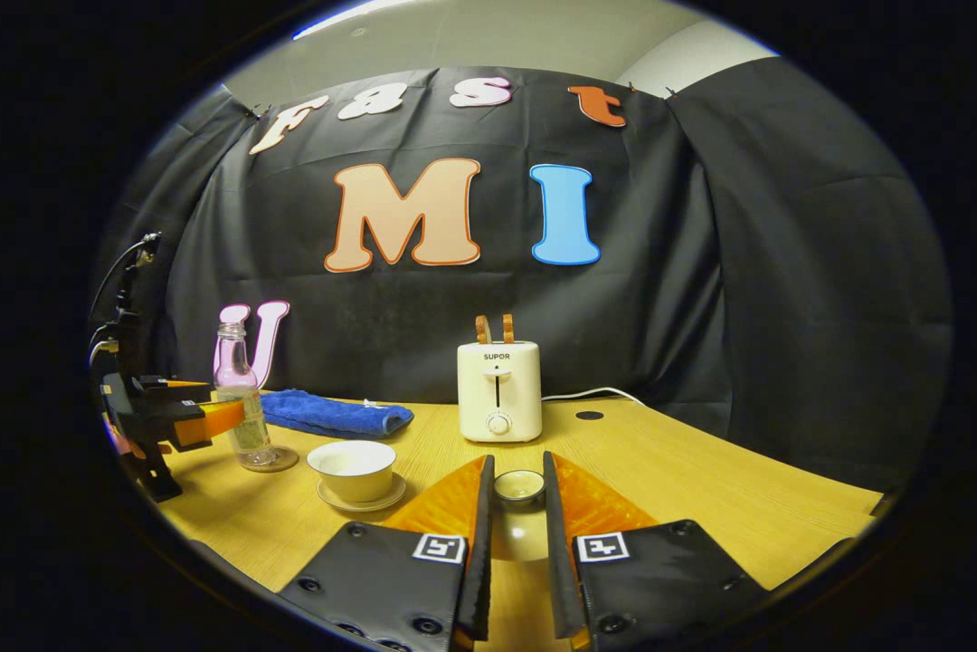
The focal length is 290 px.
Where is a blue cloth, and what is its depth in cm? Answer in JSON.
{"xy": [298, 410], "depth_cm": 42.4}
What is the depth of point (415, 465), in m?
0.35
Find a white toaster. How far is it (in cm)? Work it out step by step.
Pixel: (499, 372)
Opposite edges: (458, 393), (540, 390)
Apparent size = sqrt((540 - 458)^2 + (393 - 390)^2) = 82 px
Real size ≈ 13.3 cm
Depth = focal length * real size / apparent size = 290 * 13.3 / 82 = 47.0 cm
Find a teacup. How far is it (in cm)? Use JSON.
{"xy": [351, 463], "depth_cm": 24.9}
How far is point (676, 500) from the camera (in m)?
0.23
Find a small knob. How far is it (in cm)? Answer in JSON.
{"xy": [499, 422], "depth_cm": 43.6}
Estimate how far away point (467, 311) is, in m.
0.72
